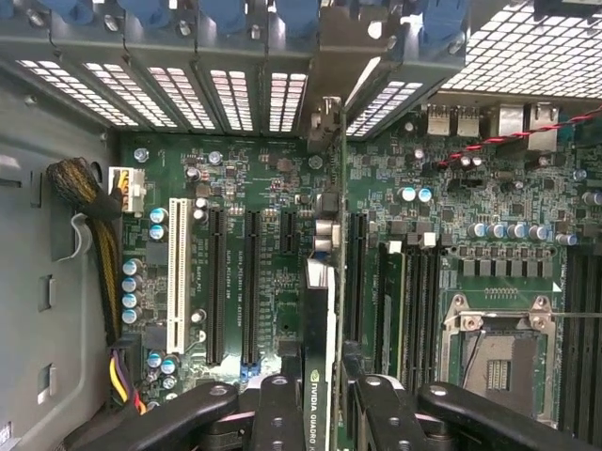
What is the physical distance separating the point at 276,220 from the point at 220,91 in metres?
0.091

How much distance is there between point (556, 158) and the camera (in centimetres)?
23.2

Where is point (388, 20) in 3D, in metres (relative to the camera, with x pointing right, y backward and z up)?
(0.026, -0.108, 0.062)

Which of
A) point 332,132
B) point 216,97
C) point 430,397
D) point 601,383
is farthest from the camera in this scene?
point 601,383

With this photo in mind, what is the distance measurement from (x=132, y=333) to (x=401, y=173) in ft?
0.602

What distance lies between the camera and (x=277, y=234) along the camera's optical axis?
21.8cm

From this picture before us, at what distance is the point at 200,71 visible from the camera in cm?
12.2

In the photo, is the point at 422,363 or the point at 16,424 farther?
the point at 422,363

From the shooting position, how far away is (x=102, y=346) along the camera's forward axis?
0.667 ft

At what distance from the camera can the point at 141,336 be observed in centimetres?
21.1

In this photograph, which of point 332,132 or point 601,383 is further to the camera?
point 601,383

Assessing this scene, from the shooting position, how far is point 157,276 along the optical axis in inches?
8.32

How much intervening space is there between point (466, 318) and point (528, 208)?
80mm

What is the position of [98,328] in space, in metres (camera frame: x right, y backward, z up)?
(-0.109, -0.199, -0.053)

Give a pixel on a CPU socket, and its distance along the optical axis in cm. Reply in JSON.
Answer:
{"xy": [498, 353], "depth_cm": 23.0}

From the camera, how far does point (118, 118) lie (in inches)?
7.16

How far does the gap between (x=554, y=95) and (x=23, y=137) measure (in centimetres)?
24.5

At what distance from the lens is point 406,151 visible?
224mm

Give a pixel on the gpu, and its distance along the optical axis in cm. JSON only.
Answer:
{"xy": [321, 315], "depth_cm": 15.3}

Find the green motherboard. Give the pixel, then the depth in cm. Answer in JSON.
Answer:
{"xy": [273, 188], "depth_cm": 21.7}
